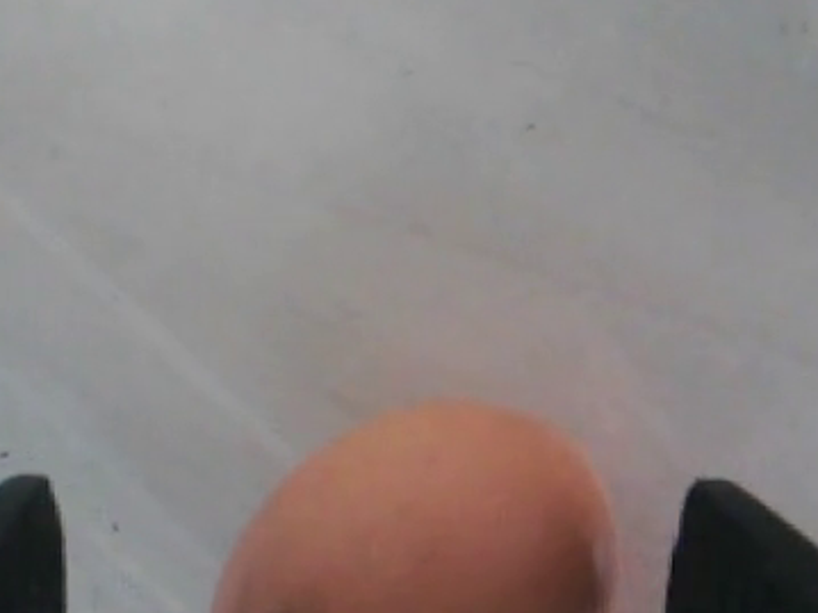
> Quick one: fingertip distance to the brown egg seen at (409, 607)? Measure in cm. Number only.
0.6
